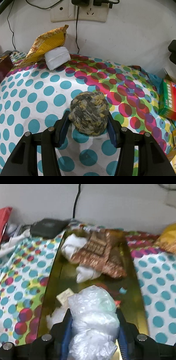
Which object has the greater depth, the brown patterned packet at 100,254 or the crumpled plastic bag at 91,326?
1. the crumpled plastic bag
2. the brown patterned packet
2.
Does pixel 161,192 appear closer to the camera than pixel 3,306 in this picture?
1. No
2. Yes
1.
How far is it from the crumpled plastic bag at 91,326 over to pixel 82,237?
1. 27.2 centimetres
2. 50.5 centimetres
1.
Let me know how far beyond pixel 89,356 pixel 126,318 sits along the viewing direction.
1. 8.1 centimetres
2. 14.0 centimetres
2.
